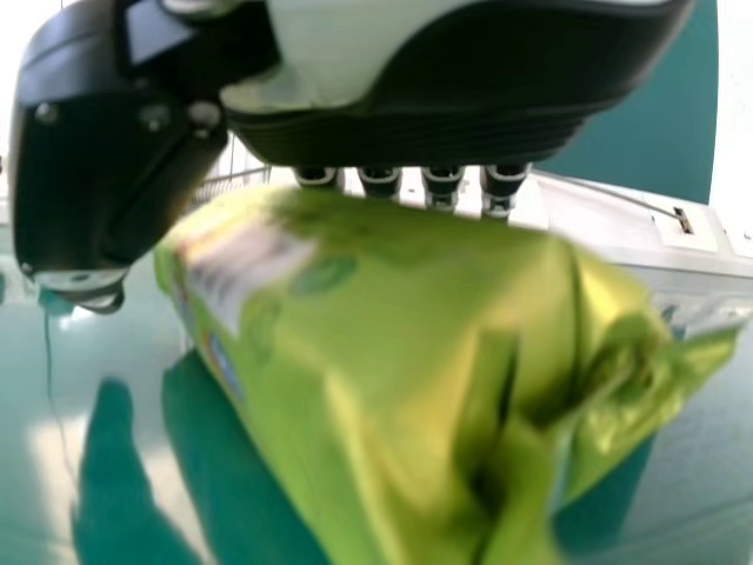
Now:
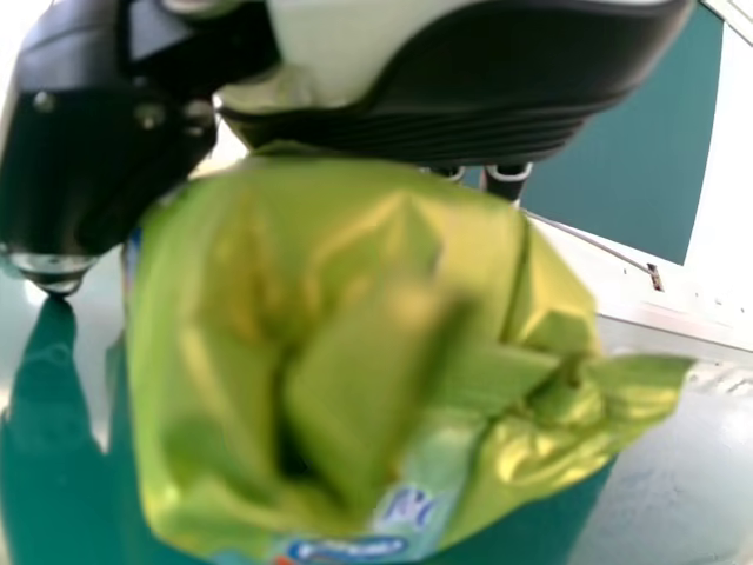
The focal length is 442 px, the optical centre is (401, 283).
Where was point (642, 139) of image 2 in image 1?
[650, 84]
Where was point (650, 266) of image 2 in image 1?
[676, 210]
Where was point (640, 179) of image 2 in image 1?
[654, 124]
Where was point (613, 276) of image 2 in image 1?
[642, 226]
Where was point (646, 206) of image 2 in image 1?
[664, 150]
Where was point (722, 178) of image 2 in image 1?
[734, 111]
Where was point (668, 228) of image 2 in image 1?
[689, 168]
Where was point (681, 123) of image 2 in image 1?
[685, 62]
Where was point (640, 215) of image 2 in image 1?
[659, 161]
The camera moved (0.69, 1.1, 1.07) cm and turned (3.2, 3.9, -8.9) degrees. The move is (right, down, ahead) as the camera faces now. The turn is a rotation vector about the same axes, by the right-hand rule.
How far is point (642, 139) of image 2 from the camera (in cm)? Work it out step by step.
Match in image 1: (650, 84)
Lens distortion: too large to triangulate
Depth ≈ 57.7 cm
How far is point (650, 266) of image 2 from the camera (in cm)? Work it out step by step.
Match in image 1: (676, 210)
Lens distortion: too large to triangulate
Depth ≈ 55.9 cm
